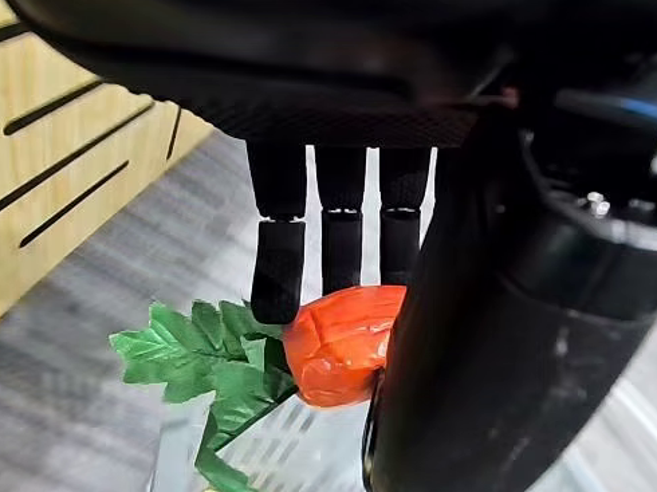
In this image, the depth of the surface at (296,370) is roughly 13.3 cm.
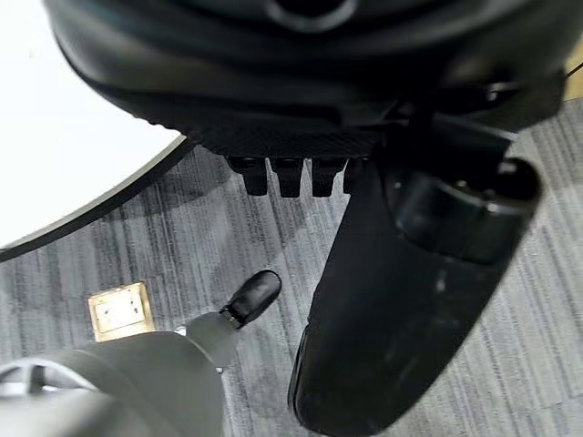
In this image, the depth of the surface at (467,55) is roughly 4.2 cm.
